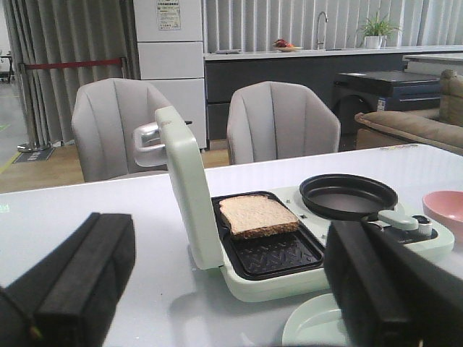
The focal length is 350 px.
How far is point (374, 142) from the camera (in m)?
1.89
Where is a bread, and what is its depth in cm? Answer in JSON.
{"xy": [251, 216], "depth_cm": 55.9}
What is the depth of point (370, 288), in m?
0.08
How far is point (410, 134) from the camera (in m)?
1.69
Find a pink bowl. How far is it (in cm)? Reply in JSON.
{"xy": [443, 205], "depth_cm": 67.0}
